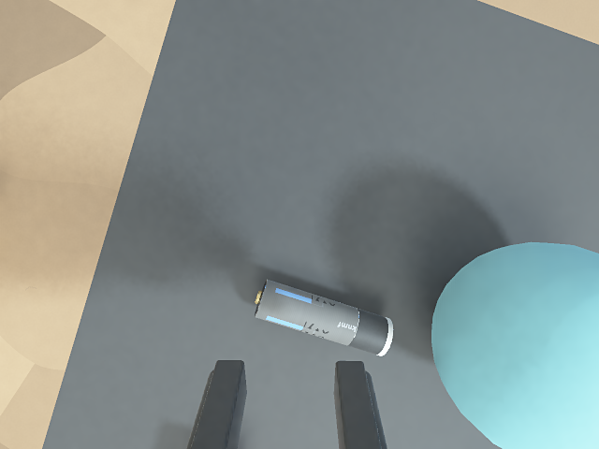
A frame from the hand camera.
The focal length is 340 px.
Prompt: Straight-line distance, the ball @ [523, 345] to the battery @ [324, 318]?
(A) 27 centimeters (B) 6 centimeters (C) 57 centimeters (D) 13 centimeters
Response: B

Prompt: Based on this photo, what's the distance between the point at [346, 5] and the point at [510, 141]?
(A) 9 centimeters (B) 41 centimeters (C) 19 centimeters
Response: A

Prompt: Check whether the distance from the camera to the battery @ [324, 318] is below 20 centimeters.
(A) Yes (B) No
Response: A

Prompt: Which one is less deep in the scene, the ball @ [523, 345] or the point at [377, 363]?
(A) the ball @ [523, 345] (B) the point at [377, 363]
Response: A

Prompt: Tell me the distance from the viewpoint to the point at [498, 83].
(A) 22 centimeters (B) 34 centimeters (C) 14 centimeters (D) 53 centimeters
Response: C

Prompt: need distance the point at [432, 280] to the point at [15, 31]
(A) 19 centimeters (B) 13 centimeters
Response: A

